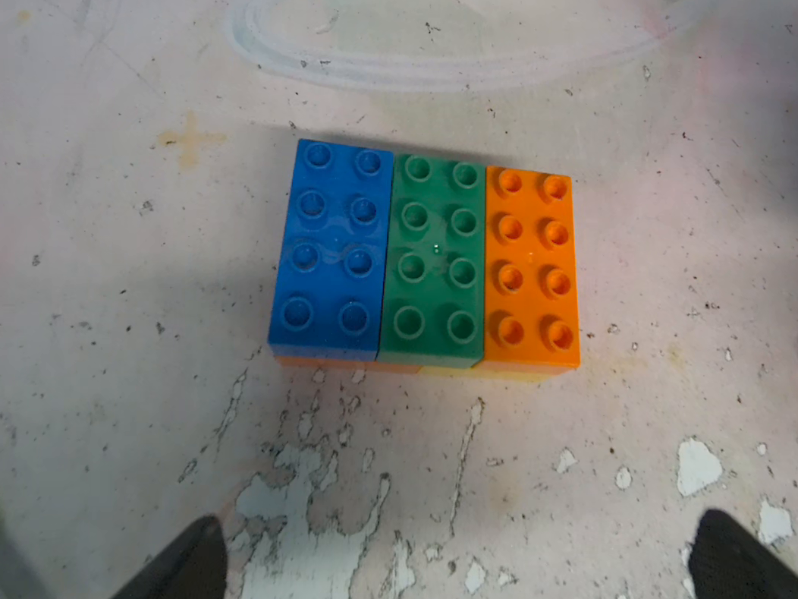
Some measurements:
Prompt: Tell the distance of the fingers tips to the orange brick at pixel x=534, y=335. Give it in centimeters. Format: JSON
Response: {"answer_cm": 7.3}

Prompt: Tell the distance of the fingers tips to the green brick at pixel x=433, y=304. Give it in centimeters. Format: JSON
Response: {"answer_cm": 7.1}

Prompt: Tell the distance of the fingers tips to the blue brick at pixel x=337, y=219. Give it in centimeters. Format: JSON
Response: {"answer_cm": 9.5}

